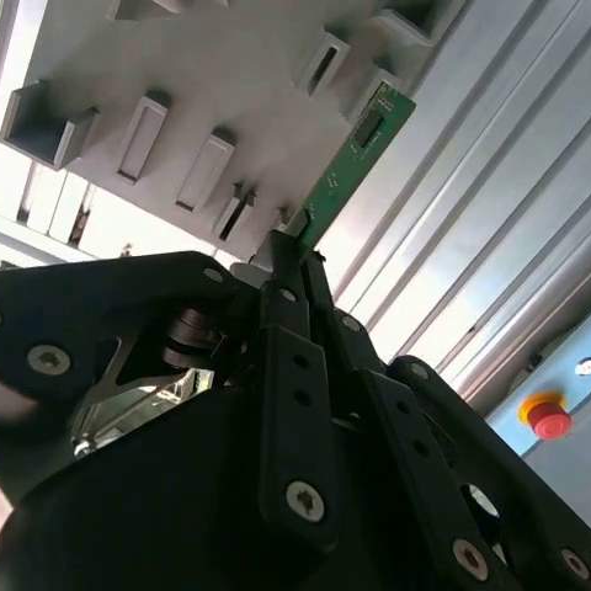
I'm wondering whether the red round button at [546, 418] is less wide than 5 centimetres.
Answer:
yes
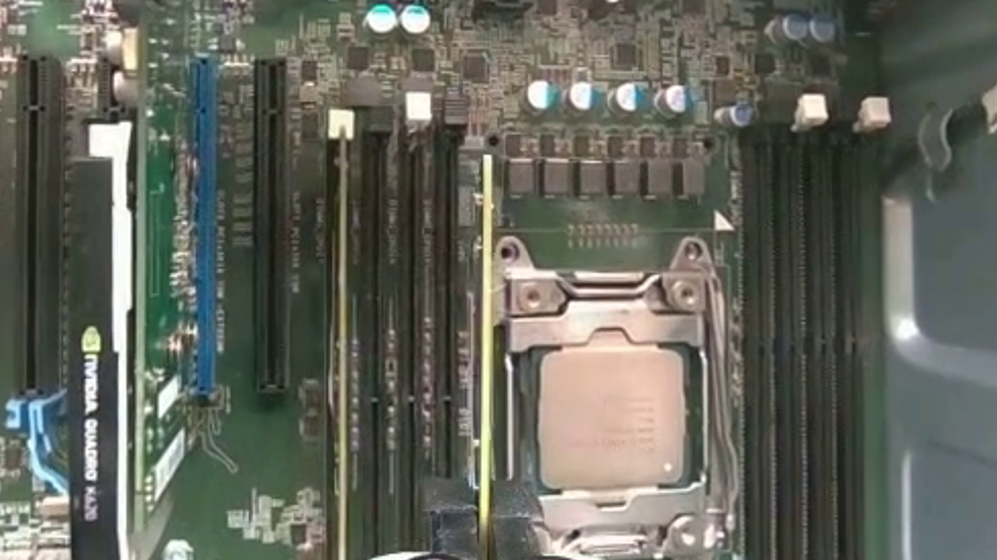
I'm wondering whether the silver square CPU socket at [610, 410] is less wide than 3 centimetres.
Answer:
no
